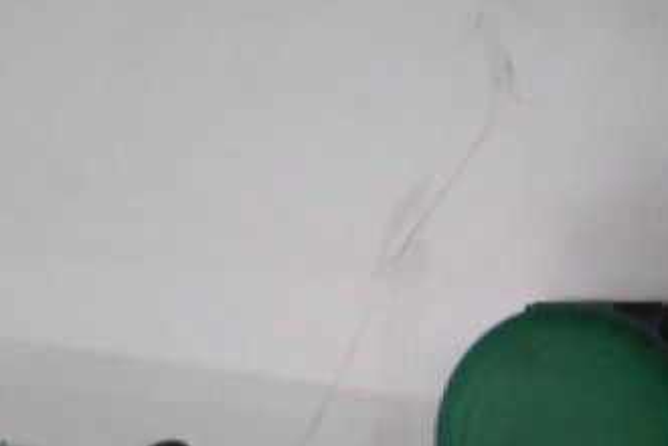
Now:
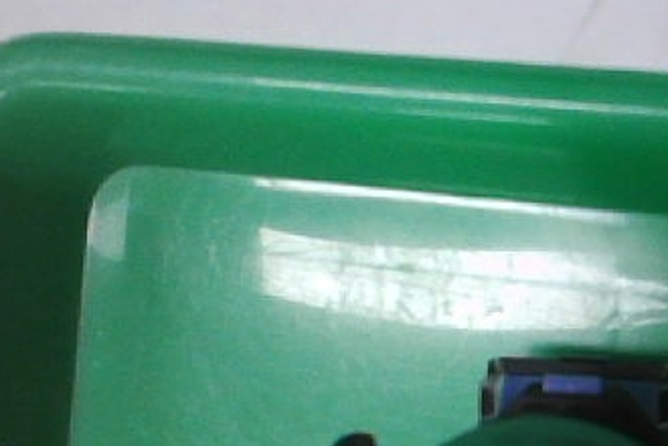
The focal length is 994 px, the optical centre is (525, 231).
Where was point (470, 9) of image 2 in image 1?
[211, 427]
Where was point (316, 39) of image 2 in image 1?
[86, 440]
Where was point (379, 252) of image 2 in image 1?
out of view
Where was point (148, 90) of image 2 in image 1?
out of view
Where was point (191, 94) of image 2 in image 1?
out of view
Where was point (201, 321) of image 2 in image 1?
out of view
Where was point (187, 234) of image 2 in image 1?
out of view
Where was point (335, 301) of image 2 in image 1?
out of view
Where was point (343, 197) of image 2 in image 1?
out of view
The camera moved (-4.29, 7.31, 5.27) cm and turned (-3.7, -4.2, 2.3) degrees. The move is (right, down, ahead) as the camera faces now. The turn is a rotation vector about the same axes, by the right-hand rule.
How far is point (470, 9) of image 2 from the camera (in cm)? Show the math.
Match in image 1: (211, 427)
Lens distortion: small
With the camera's turn undone = (211, 427) rotated by (3.7, 4.2, -2.3) degrees = (299, 368)
Shift in y = 368 - 9 = 359 px
Pixels from centre = 368 - 231 = 137 px
Depth = (focal length * move down - pixels from centre * move ahead) / shift = (994 * 7.31 - 137 * 5.27) / 359 = (7266.14 - 721.99) / 359 = 6544.15 / 359 = 18.2 cm
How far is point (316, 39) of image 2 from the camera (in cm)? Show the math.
Match in image 1: (86, 440)
Lens distortion: small
With the camera's turn undone = (86, 440) rotated by (3.7, 4.2, -2.3) degrees = (182, 384)
Shift in y = 384 - 39 = 345 px
Pixels from centre = 384 - 231 = 153 px
Depth = (focal length * move down - pixels from centre * move ahead) / shift = (994 * 7.31 - 153 * 5.27) / 345 = (7266.14 - 806.31) / 345 = 6459.83 / 345 = 18.7 cm
